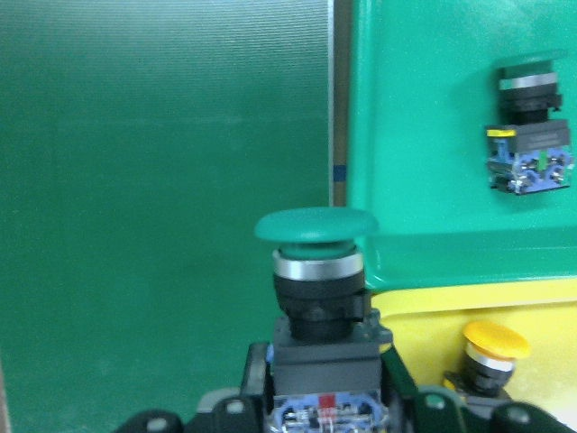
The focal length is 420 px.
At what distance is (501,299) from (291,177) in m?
0.158

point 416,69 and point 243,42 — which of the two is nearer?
point 243,42

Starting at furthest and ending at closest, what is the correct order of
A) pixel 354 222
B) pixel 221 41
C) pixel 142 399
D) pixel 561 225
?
1. pixel 561 225
2. pixel 142 399
3. pixel 221 41
4. pixel 354 222

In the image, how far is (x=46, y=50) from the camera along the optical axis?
0.168 m

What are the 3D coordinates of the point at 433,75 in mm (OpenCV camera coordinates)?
(86, -85, 252)

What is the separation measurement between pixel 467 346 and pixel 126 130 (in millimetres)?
232

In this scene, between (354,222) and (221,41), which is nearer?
(354,222)

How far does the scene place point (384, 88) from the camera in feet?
0.823

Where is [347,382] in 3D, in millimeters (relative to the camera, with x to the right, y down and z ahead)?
(17, 49, 124)

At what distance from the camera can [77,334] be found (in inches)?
7.42

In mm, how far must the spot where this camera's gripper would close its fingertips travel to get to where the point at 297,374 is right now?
38

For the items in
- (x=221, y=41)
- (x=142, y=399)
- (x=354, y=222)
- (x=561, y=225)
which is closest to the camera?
(x=354, y=222)

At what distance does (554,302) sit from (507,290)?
0.061m

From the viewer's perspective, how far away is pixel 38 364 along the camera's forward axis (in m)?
0.189

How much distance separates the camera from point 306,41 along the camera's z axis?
0.579 ft

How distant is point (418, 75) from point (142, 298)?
7.80 inches

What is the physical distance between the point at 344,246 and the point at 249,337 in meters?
0.088

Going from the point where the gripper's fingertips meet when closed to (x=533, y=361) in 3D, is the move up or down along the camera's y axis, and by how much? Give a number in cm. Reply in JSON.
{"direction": "down", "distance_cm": 4.3}

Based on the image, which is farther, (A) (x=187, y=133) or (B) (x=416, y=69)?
(B) (x=416, y=69)

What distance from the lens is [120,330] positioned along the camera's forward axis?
0.624 ft

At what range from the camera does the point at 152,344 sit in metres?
0.192

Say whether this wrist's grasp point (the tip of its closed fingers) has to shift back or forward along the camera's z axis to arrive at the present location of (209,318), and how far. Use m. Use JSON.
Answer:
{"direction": "forward", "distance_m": 0.033}

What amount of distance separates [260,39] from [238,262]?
0.317ft

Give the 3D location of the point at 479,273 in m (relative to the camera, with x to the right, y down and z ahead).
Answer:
(0.116, 0.035, 0.258)

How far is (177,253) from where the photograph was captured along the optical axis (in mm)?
187

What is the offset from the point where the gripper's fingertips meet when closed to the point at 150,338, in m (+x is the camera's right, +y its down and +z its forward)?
(-0.076, -0.002, 0.032)

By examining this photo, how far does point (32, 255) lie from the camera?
18.1cm
